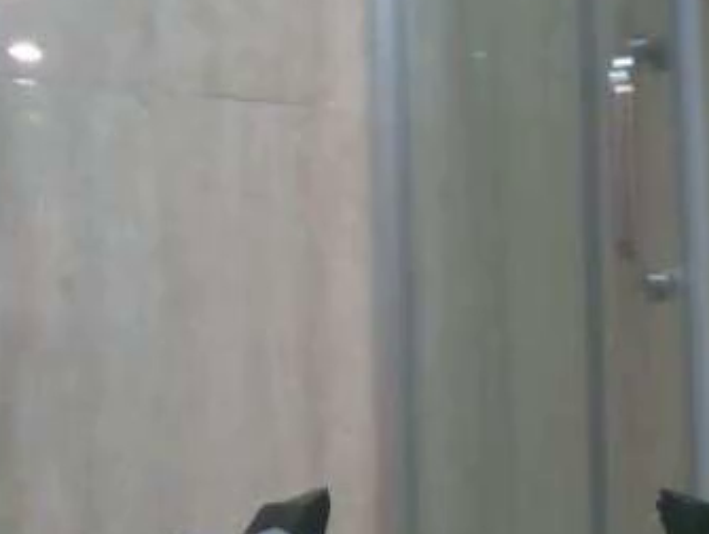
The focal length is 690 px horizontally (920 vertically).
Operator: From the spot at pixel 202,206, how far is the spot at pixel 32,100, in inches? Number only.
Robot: 7.3
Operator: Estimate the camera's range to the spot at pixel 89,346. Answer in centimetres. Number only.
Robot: 78.9
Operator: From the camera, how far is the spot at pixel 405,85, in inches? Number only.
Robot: 35.5
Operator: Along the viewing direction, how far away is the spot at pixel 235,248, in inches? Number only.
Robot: 32.9
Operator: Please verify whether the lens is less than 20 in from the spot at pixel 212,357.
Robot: No.
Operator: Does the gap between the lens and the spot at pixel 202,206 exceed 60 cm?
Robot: Yes.
